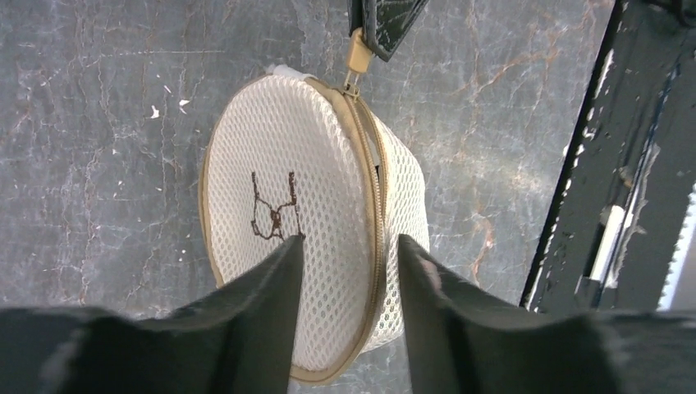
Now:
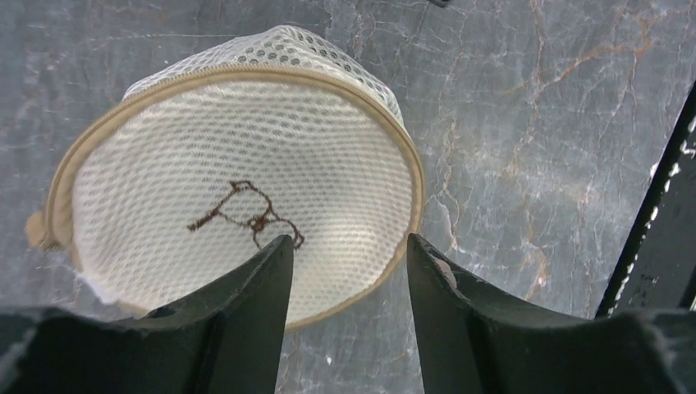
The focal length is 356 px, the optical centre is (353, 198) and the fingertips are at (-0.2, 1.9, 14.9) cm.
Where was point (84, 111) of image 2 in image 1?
[81, 123]
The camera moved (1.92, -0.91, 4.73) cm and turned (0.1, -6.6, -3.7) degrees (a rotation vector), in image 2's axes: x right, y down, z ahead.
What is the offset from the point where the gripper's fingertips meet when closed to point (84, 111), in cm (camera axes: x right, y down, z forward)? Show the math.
Same point in image 1: (81, 123)
Lens distortion: small
Without the rotation = (81, 123) rotated by (-0.1, 6.6, 3.7) degrees = (146, 114)
Shift in x = 146 - 84 = 62 px
Pixels from centre = 146 - 353 = -207 px
Depth = (focal length · move right - pixels from centre · move ahead) / shift = (356 · 1.92 - (-207) · 4.73) / 62 = (683.52 - (-979.11)) / 62 = 1662.63 / 62 = 26.8 cm
Right of the camera ≈ -20.5 cm
Down from the camera ≈ -6.6 cm
From the fingertips = (right, down, depth) - fingertips = (-20.5, -6.6, 26.8) - (-0.2, 1.9, 14.9) = (-20.3, -8.5, 11.9) cm
Between the fingers? no
